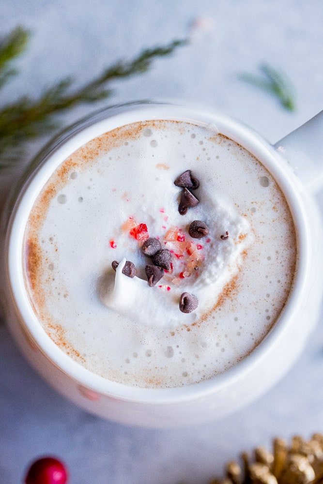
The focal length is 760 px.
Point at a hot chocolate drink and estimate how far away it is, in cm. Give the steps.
Pixel: (192, 238)
Edge pixels: (31, 304), (286, 203)
Size in pixels = √((286 − 31)² + (304 − 203)²) = 274 px
True size ≈ 8.1 cm
Depth = focal length × true size / size in pixels = 760 × 8.1 / 274 = 22.5 cm
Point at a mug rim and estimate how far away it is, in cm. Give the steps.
Pixel: (92, 133)
Edge pixels: (87, 387), (220, 113)
Size in pixels = √((220 − 87)² + (387 − 113)²) = 305 px
True size ≈ 8.9 cm
Depth = focal length × true size / size in pixels = 760 × 8.9 / 305 = 22.2 cm
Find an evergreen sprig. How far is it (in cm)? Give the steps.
Pixel: (274, 85)
Edge pixels: (244, 73), (294, 100)
Size in pixels = √((294 − 244)² + (100 − 73)²) = 57 px
True size ≈ 2.1 cm
Depth = focal length × true size / size in pixels = 760 × 2.1 / 57 = 28.0 cm
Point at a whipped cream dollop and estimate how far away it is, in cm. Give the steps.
Pixel: (186, 269)
Edge pixels: (119, 313), (247, 221)
Size in pixels = √((247 − 119)² + (313 − 221)²) = 158 px
True size ≈ 4.6 cm
Depth = focal length × true size / size in pixels = 760 × 4.6 / 158 = 22.1 cm
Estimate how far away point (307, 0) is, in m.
0.28
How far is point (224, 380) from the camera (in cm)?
22.1
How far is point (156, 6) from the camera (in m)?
0.28
